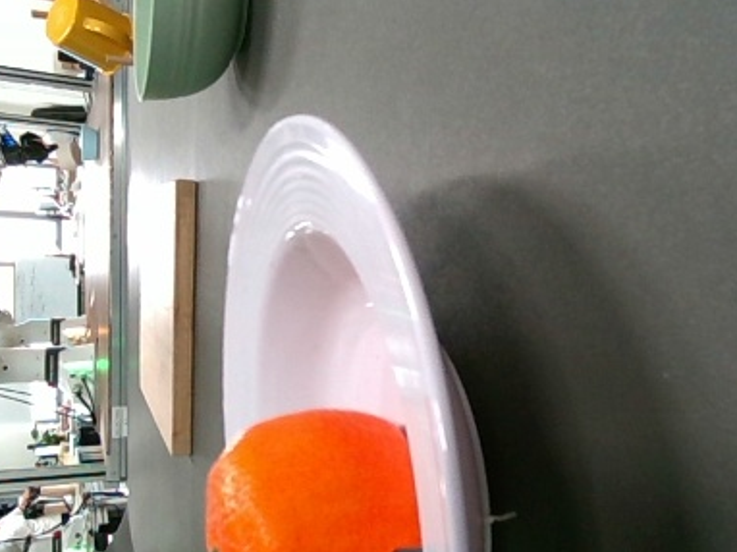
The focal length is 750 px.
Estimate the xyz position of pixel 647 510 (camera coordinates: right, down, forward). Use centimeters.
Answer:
(5.4, 4.5, 13.5)

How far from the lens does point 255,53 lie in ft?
1.50

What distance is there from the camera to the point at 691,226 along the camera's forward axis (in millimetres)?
129

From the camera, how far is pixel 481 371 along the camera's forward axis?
19.6 cm

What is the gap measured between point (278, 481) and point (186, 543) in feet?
1.86

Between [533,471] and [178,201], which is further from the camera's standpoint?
[178,201]

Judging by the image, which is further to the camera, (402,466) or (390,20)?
(390,20)

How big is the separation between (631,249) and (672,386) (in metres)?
0.03

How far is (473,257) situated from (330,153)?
0.154ft

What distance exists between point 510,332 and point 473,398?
0.083 feet

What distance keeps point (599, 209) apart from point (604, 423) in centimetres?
4.5

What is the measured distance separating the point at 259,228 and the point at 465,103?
3.55 inches

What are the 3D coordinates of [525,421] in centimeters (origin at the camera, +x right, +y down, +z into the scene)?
(3.8, 3.5, 17.5)

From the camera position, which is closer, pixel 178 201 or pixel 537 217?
pixel 537 217

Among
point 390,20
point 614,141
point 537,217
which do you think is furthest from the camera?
point 390,20

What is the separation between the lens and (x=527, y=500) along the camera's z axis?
0.565ft

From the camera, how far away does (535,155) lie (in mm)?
178

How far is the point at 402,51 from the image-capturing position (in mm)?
255

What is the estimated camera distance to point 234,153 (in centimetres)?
50.5

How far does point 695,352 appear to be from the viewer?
12.6 centimetres

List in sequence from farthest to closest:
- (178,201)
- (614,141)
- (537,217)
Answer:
(178,201), (537,217), (614,141)

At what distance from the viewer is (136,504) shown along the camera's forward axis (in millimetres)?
1135

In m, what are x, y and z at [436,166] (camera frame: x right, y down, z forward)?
(0.021, -0.032, 0.226)
